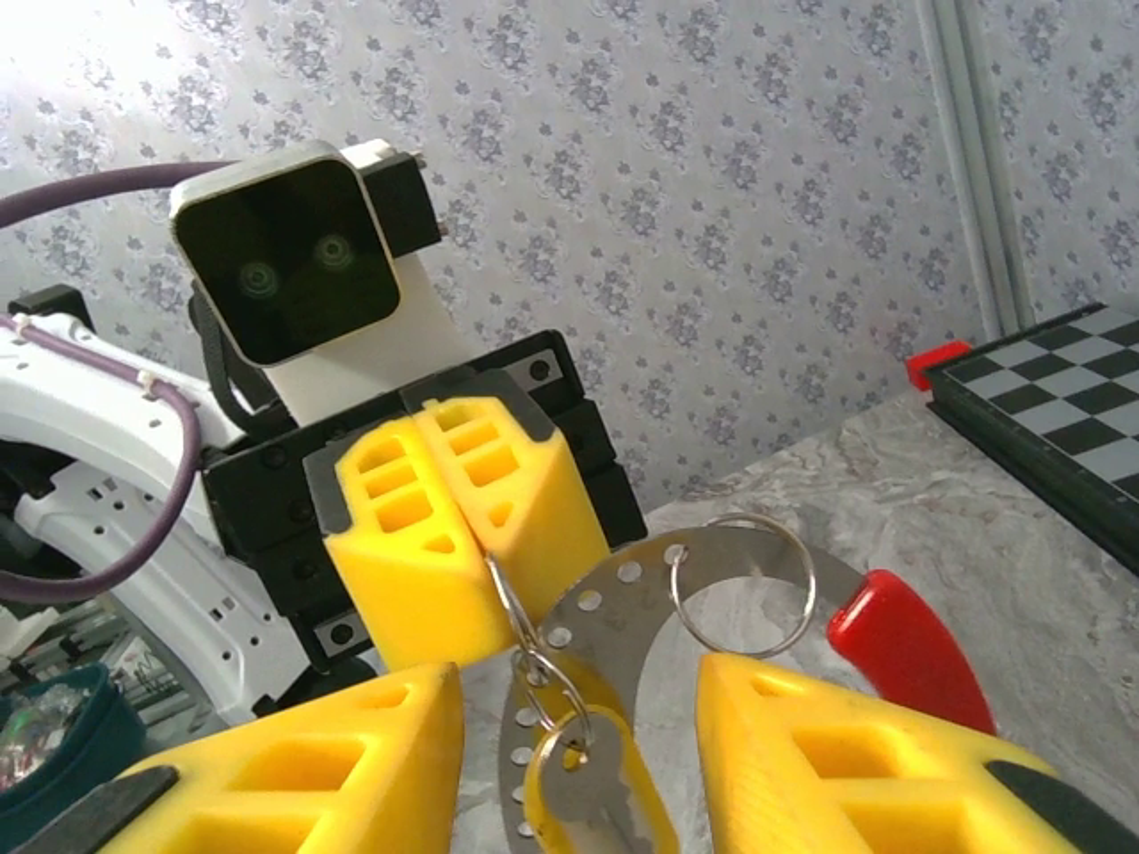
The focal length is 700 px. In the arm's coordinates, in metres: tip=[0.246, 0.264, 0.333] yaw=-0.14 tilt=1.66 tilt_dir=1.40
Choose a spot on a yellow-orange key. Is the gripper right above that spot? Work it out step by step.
Yellow-orange key: at (591, 801)
Going straight down, the gripper lands at: (610, 753)
Gap right in the image ≈ -0.006 m
Gap up in the image ≈ -0.003 m
Image right, in the arm's axes = (cos(yaw), sin(yaw)) = (cos(-0.14), sin(-0.14)) = (0.990, -0.140)
Image up, in the arm's axes = (-sin(yaw), cos(yaw)) = (0.140, 0.990)
Move = gap right × image right + gap up × image up = -0.006 × (0.990, -0.140) + (-0.003) × (0.140, 0.990) = (-0.006, -0.002) m
Goal = tip + move = (0.246, 0.264) + (-0.006, -0.002) = (0.240, 0.262) m
Length of the move = √((-0.006)² + (-0.002)²) = 0.006 m
Lined up (within 0.02 m)? 0.006 < 0.02, so yes
